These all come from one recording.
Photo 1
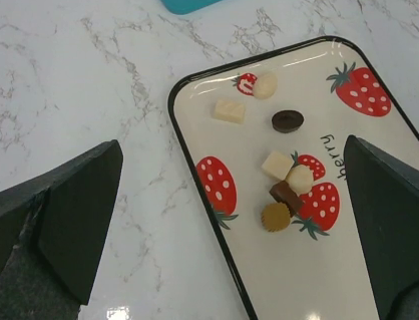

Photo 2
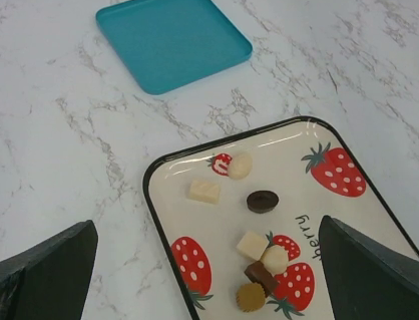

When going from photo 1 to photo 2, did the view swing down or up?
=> up
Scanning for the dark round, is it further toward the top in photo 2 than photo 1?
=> no
